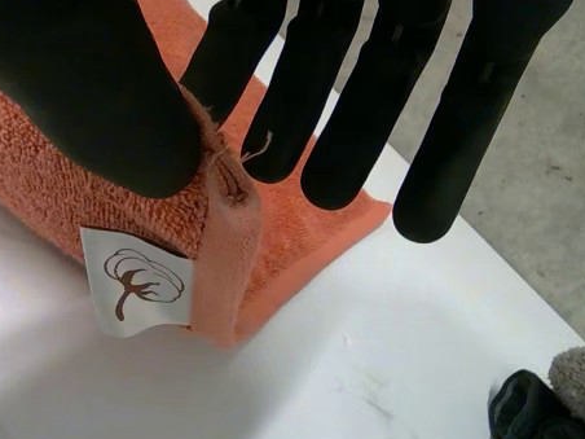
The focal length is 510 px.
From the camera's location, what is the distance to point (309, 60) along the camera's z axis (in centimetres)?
13.1

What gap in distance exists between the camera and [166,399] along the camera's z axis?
0.630 ft

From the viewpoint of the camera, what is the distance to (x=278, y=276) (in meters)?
0.283

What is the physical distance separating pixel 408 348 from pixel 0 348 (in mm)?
240

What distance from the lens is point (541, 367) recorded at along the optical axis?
17.59 inches

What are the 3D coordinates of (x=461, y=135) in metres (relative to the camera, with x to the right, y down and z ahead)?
(0.039, -0.019, 0.120)

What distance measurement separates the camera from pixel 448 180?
12.1 cm

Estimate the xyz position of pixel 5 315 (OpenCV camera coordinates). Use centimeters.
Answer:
(-10.0, 3.3, 17.1)

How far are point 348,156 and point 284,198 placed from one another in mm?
202

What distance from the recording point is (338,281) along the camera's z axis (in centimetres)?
32.7

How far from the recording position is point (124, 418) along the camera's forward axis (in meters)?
0.177

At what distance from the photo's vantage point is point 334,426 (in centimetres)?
24.2

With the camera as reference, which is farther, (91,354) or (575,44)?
(575,44)

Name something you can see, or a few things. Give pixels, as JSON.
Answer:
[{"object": "label", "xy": [140, 284]}]

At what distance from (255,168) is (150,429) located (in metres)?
0.109

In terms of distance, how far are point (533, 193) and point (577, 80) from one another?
0.404 ft

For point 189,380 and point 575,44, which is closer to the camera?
point 189,380

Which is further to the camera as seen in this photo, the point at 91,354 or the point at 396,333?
the point at 396,333
